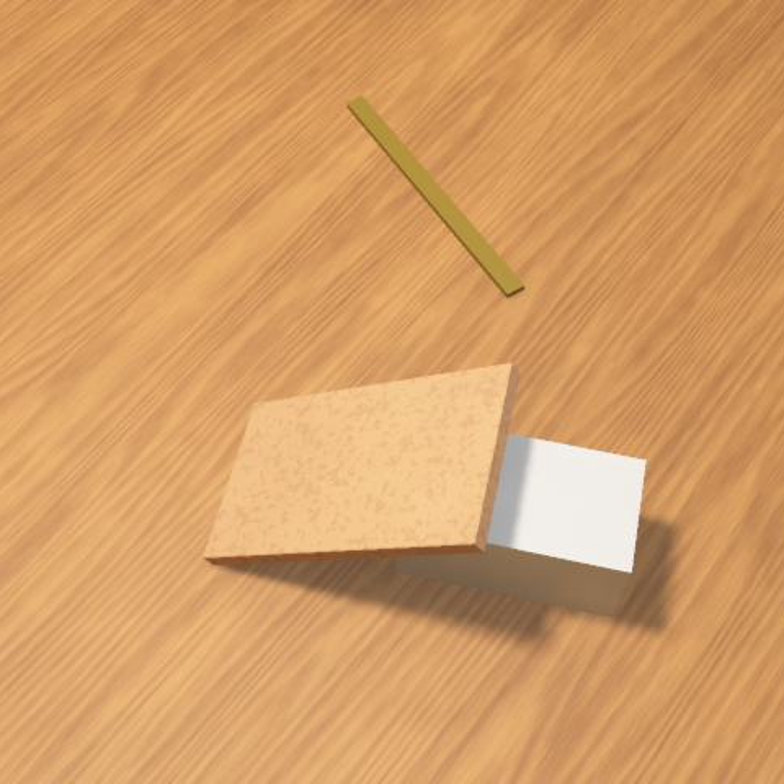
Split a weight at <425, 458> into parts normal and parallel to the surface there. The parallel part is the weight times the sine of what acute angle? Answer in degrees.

33

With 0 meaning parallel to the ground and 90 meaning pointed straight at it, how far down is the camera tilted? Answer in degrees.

60

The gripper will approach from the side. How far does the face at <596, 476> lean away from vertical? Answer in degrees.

90

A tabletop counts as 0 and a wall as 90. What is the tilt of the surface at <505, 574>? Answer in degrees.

90

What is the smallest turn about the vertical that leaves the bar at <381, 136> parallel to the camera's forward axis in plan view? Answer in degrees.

31

